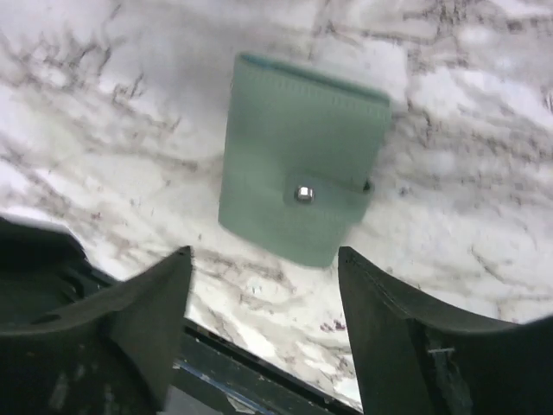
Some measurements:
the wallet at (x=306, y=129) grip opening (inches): 3.1
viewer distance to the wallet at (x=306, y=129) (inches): 6.2
